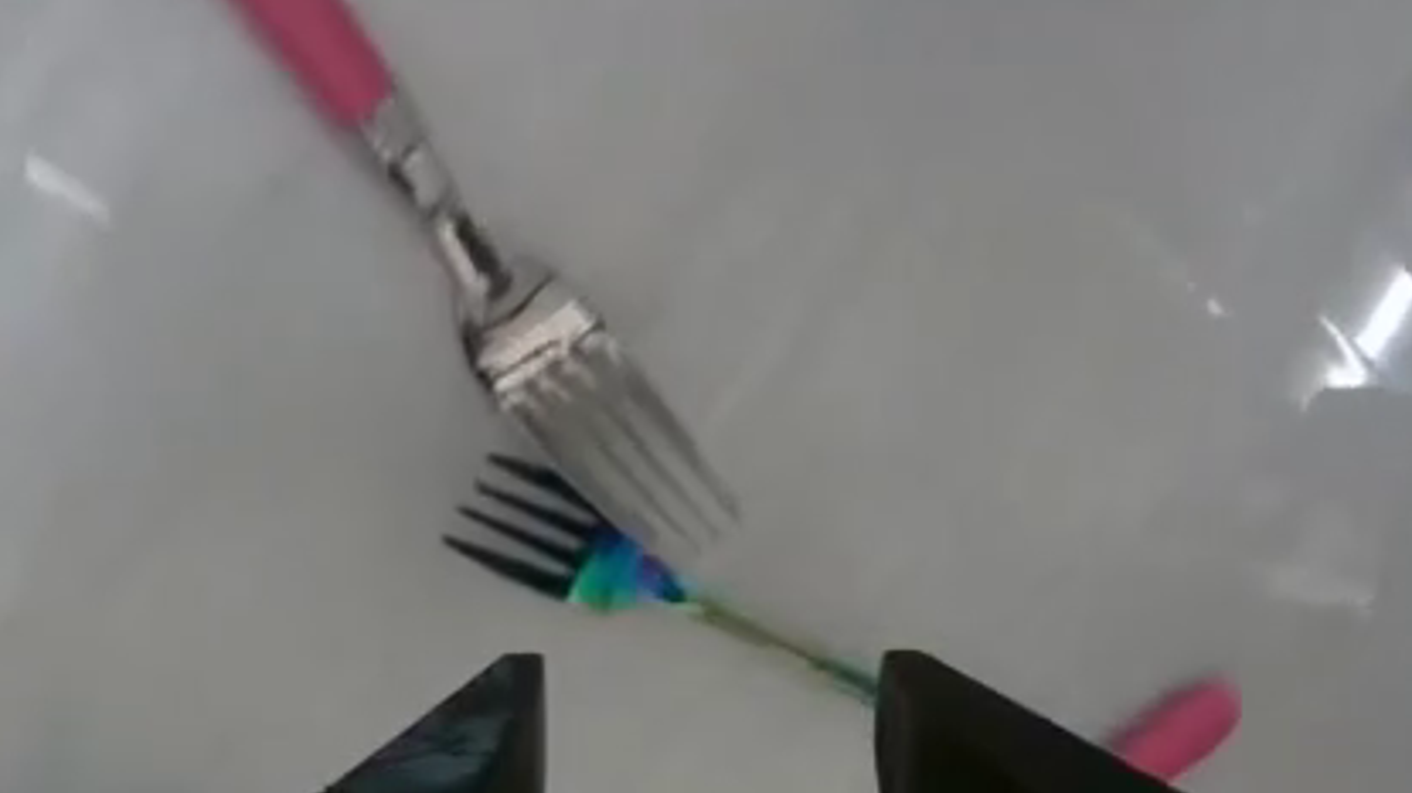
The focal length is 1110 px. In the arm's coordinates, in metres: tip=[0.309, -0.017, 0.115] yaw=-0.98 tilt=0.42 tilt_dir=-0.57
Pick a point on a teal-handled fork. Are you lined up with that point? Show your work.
Teal-handled fork: pixel (597, 566)
Spot straight below the gripper: (425, 524)
Error right in the image ≈ 0.035 m
Error up in the image ≈ -0.011 m
Image right, in the arm's axes = (cos(yaw), sin(yaw)) = (cos(-0.98), sin(-0.98)) = (0.557, -0.830)
Image up, in the arm's axes = (-sin(yaw), cos(yaw)) = (0.830, 0.557)
Move = error right × image right + error up × image up = 0.035 × (0.557, -0.830) + (-0.011) × (0.830, 0.557) = (0.010, -0.035) m
Target = tip + move = (0.309, -0.017) + (0.010, -0.035) = (0.319, -0.052) m
Distance to move = √(0.010² + (-0.035)²) = 0.036 m
Lined up (within 0.02 m)? 0.036 ≥ 0.02, so no
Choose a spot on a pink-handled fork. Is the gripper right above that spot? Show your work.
Pink-handled fork: pixel (389, 134)
Spot straight below the gripper: (425, 524)
Error right in the image ≈ -0.005 m
Error up in the image ≈ 0.071 m
Image right, in the arm's axes = (cos(yaw), sin(yaw)) = (cos(-0.98), sin(-0.98)) = (0.557, -0.830)
Image up, in the arm's axes = (-sin(yaw), cos(yaw)) = (0.830, 0.557)
Move = error right × image right + error up × image up = -0.005 × (0.557, -0.830) + 0.071 × (0.830, 0.557) = (0.056, 0.044) m
Target = tip + move = (0.309, -0.017) + (0.056, 0.044) = (0.365, 0.027) m
Distance to move = √(0.056² + 0.044²) = 0.071 m
Lined up (within 0.02 m)? 0.071 ≥ 0.02, so no
